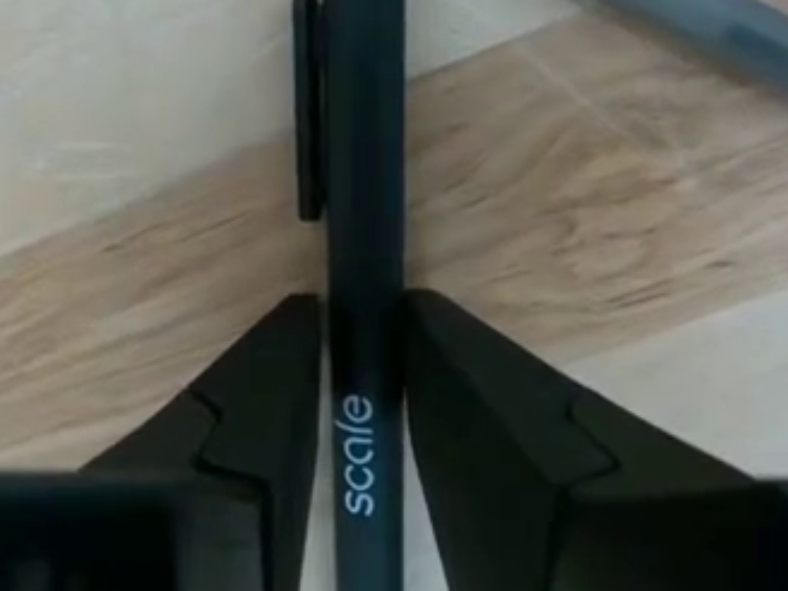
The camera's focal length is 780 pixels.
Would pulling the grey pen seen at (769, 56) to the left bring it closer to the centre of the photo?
Yes
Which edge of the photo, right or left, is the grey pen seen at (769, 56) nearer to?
Right
